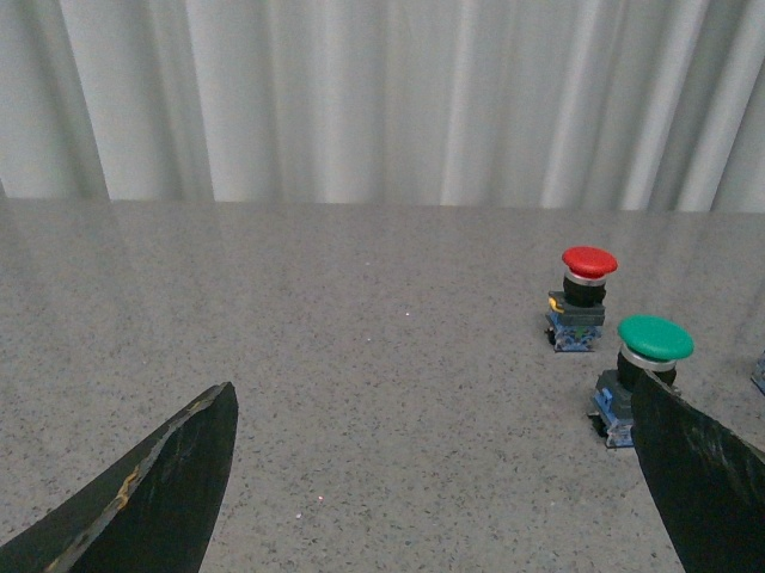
How far do I need to slide sideways to line up with the red button near (588, 262), in m? Tell me briefly.

It comes to 0.139 m right.

Camera-to-red button near (588, 262) range, in m? Tell me briefly.

0.339 m from the camera.

How far left/right must the TCP travel to sit in line with the green button near (652, 337), in m? Tell me briefly.

My estimate is 0.141 m right.

In gripper-forward terms, how far away is the green button near (652, 337) from the tips, in m? Tell me briefly.

Roughly 0.137 m.

